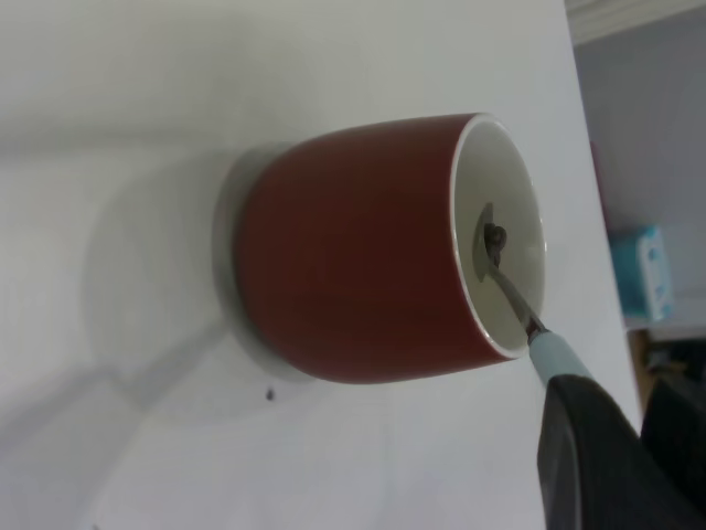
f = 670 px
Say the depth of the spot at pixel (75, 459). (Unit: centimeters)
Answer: 18.8
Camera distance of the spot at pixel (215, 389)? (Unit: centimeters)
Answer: 23.2
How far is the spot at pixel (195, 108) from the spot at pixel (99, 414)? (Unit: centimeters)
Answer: 11.0
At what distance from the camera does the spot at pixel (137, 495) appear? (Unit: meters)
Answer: 0.202
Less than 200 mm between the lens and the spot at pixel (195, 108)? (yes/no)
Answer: no
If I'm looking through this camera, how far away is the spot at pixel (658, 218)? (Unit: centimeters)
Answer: 138.5
